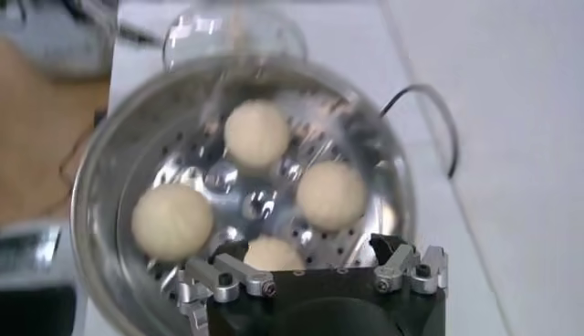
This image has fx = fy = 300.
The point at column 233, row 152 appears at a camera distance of 32.1 centimetres.
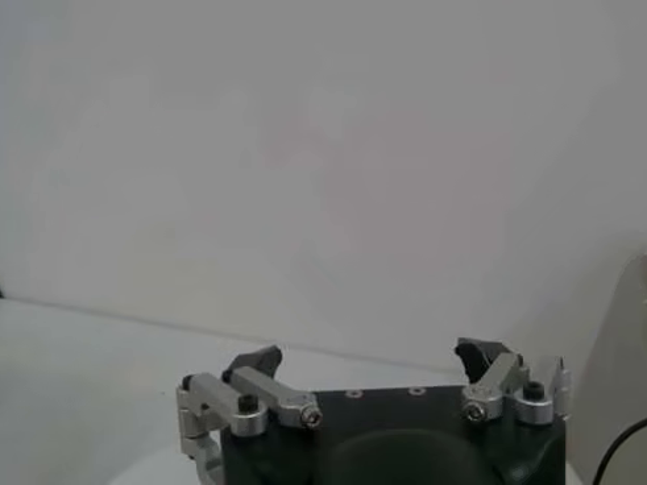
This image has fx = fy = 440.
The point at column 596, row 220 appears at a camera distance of 51.9 centimetres.
